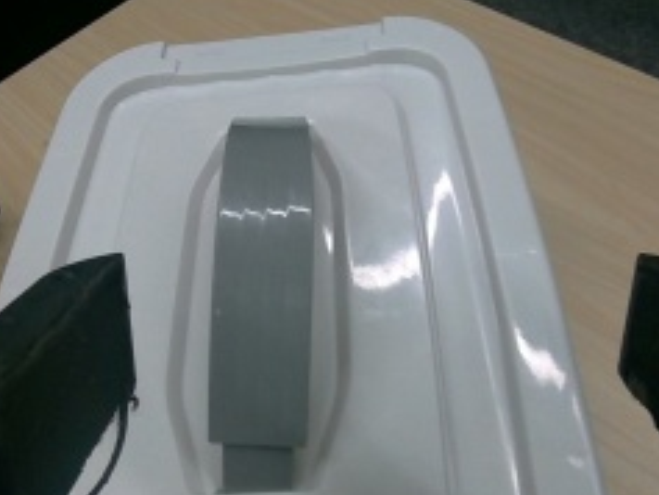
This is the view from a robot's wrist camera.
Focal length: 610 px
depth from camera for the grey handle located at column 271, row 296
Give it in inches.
5.8 inches

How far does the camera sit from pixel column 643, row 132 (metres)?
0.374 metres

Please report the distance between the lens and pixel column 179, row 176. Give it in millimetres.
218 millimetres

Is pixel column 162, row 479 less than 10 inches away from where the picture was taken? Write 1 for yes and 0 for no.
1

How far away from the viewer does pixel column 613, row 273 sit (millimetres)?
322 millimetres

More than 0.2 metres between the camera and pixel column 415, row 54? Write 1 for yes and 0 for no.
1

